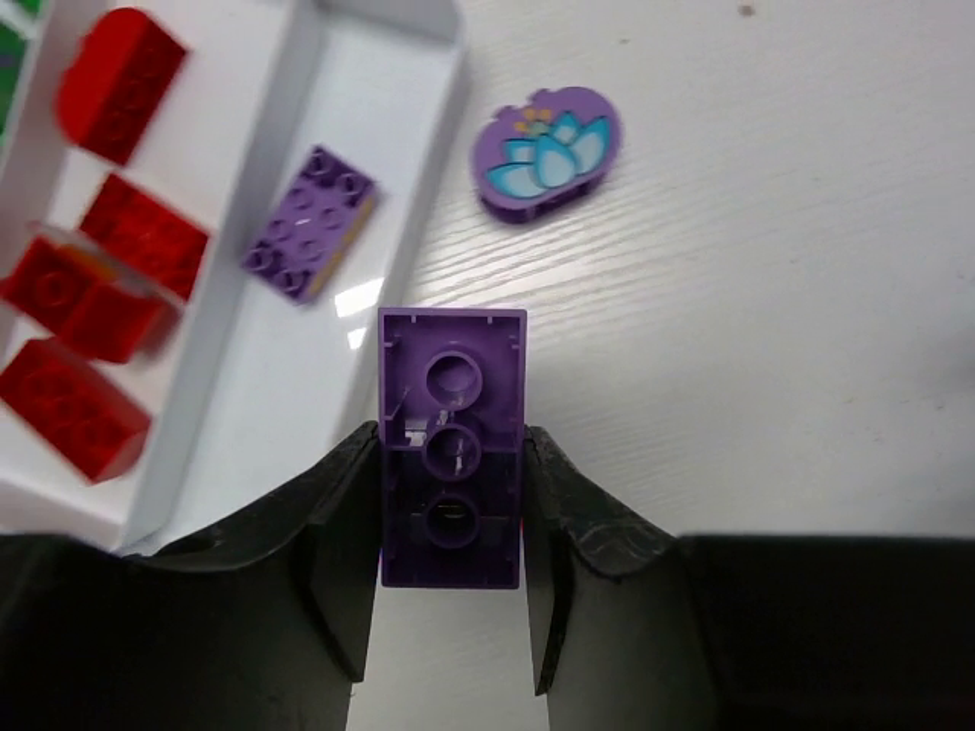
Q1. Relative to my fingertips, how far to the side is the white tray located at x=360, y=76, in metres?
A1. Best guess: 0.049 m left.

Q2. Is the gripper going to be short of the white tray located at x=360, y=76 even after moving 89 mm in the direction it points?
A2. yep

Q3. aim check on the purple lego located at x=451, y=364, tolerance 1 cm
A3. nope

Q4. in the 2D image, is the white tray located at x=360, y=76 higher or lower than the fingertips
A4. In the 2D image, the white tray located at x=360, y=76 appears higher than the fingertips.

